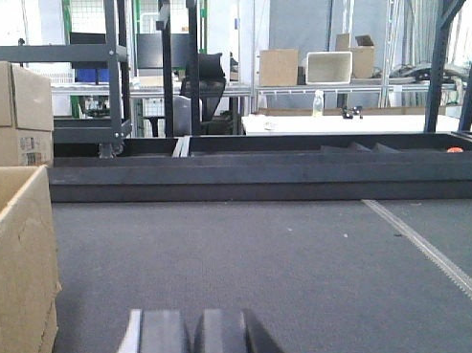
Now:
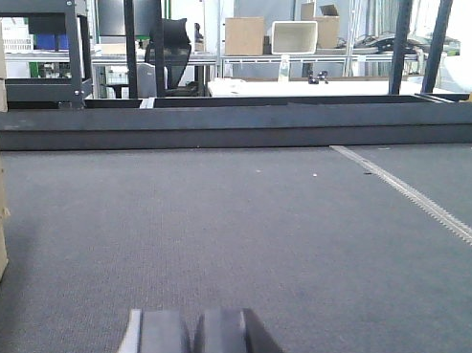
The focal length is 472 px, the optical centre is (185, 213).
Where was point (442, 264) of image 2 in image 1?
[467, 346]
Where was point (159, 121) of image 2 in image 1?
[194, 175]
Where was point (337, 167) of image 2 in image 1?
[368, 227]
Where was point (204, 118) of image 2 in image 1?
[238, 173]
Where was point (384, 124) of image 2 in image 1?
[416, 180]
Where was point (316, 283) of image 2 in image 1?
out of view
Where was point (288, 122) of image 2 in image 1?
[320, 178]
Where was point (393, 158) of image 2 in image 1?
[425, 216]
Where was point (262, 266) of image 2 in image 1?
[292, 343]
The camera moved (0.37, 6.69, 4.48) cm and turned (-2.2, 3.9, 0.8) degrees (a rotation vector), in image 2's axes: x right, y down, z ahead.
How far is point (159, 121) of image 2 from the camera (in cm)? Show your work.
Match in image 1: (194, 175)
Lens distortion: small
Corrected for the turn = (194, 175) rotated by (2.2, -3.9, -0.8) degrees = (161, 157)
Disparity in y = 157 − 121 = 36 px
Pixels from centre = 157 − 213 = -56 px
Depth = (focal length × move down − pixels from centre × move ahead) / disparity = (472 × 6.69 − (-56) × 4.48) / 36 = (3157.68 − (-250.88)) / 36 = 3408.56 / 36 = 94.7 cm
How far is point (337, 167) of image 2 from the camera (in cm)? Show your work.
Match in image 1: (368, 227)
Lens distortion: small
Corrected for the turn = (368, 227) rotated by (2.2, -3.9, -0.8) degrees = (332, 206)
Disparity in y = 206 − 167 = 39 px
Pixels from centre = 206 − 213 = -7 px
Depth = (focal length × move down − pixels from centre × move ahead) / disparity = (472 × 6.69 − (-7) × 4.48) / 39 = (3157.68 − (-31.36)) / 39 = 3189.04 / 39 = 81.8 cm
